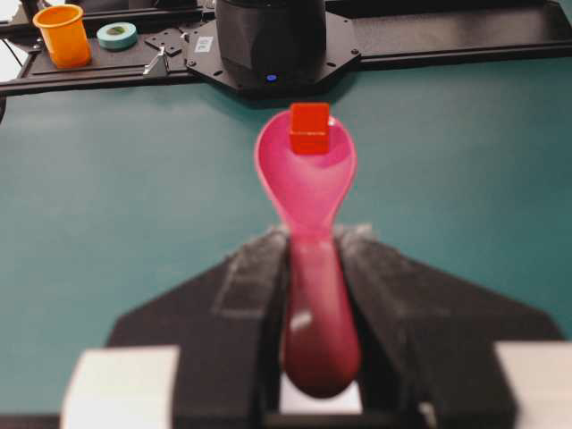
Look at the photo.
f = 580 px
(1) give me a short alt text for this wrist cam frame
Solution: A gripper holds a pink spoon carrying a small orange cube above a green work surface.
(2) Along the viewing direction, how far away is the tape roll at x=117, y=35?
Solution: The scene depth at the tape roll at x=117, y=35 is 30.7 inches.
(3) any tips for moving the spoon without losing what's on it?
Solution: Keep the spoon's bowl level and move slowly so the cube doesn't slide off.
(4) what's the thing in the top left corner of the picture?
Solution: an orange plastic cup
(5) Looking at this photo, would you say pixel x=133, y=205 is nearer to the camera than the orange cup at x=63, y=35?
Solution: Yep
